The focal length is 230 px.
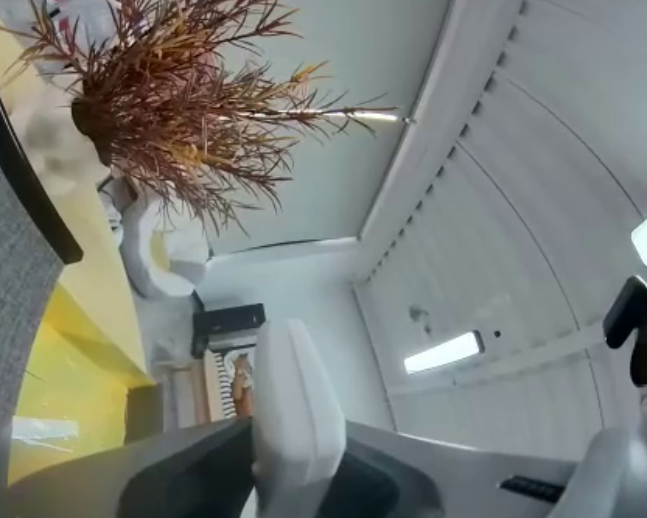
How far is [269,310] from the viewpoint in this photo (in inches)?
137.88

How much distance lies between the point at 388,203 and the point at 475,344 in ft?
5.54

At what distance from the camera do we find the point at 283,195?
2419 mm

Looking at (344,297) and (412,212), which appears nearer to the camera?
(412,212)

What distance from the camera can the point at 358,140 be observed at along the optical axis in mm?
2187

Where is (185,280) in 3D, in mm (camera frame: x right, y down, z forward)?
(-1135, 153, 1732)

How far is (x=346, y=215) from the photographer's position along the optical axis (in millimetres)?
2999

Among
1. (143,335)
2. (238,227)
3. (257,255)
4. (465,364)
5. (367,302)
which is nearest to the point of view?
(143,335)

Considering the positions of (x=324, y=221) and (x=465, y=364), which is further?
(x=324, y=221)

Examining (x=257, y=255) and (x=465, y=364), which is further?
(x=257, y=255)

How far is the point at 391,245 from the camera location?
3.35 m

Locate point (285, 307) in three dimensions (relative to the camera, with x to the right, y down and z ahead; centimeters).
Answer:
(-58.9, 75.2, 359.3)

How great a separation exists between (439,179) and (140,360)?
9.060ft

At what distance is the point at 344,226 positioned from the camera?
3158 millimetres

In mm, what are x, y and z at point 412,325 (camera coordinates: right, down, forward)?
(1180, 830, 2951)

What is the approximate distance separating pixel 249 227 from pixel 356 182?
4.219 feet

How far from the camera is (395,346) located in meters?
3.31

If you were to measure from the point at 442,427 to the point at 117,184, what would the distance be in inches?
158.52

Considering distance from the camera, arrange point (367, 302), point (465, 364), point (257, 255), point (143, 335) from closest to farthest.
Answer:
1. point (143, 335)
2. point (465, 364)
3. point (257, 255)
4. point (367, 302)

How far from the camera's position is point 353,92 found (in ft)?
5.89

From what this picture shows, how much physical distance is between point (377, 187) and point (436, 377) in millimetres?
2201

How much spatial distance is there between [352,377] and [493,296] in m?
2.23

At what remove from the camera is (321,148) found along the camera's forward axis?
2.13m
